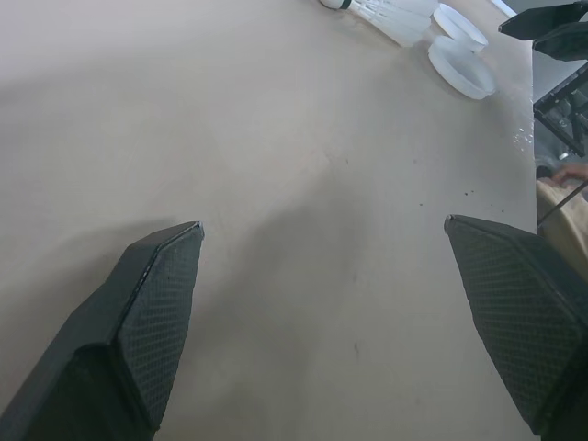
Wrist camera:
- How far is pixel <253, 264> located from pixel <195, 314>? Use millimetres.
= 26
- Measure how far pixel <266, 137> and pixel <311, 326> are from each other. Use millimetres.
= 82
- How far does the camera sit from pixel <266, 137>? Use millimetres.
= 155
